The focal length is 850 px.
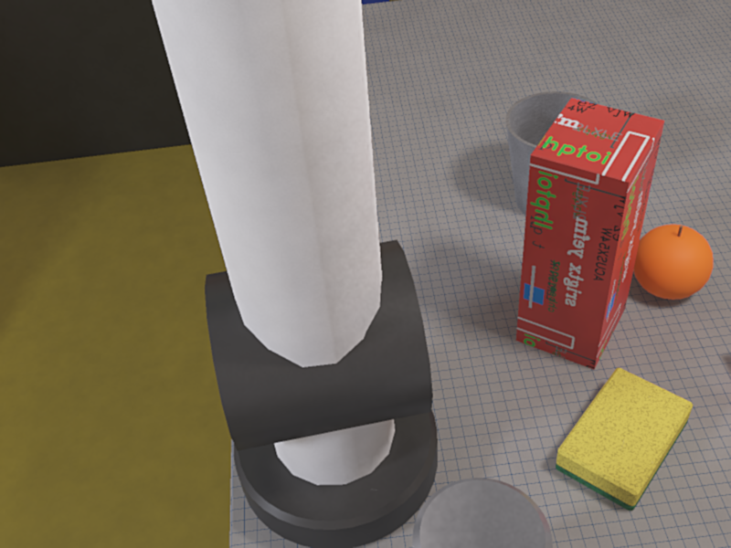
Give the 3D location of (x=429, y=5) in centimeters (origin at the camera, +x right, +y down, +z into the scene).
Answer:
(8.2, -34.3, 108.2)

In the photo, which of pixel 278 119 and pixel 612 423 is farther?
pixel 612 423

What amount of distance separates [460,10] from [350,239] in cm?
73.7

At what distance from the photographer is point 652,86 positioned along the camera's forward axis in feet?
3.01

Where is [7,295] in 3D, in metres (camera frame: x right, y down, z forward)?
(-0.832, 0.050, 1.972)

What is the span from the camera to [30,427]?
5.569ft

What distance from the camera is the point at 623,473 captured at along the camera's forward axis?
0.56m

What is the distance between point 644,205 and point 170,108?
1831 millimetres

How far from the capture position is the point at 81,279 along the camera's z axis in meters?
1.99

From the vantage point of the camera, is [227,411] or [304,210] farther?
[227,411]

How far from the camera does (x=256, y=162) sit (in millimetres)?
360

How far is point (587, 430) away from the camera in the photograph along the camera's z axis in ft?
1.94

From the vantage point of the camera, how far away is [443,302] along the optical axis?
28.26 inches

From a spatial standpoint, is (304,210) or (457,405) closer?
(304,210)

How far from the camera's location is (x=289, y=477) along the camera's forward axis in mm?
569

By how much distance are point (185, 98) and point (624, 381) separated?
1.319 feet

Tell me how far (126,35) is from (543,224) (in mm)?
1755
